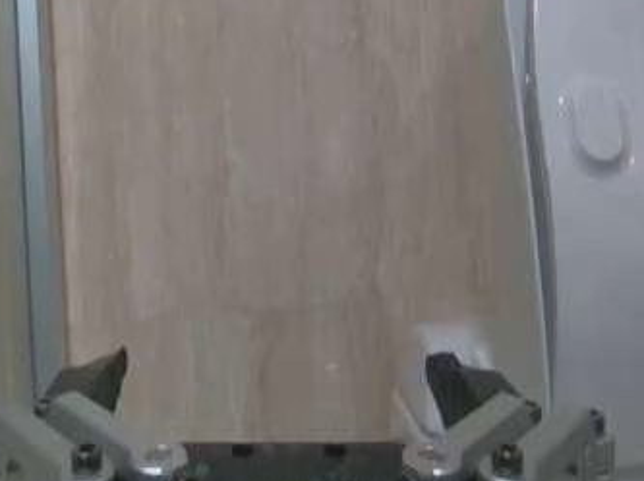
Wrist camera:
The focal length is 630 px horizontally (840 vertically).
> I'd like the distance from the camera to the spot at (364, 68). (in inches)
Around 28in.
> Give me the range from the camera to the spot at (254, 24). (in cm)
That's 69cm.
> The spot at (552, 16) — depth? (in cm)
Roughly 41cm.
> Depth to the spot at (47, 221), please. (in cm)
Its depth is about 64cm.
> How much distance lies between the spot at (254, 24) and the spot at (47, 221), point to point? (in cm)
Roughly 28cm in a straight line.
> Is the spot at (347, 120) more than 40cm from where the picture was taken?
Yes.
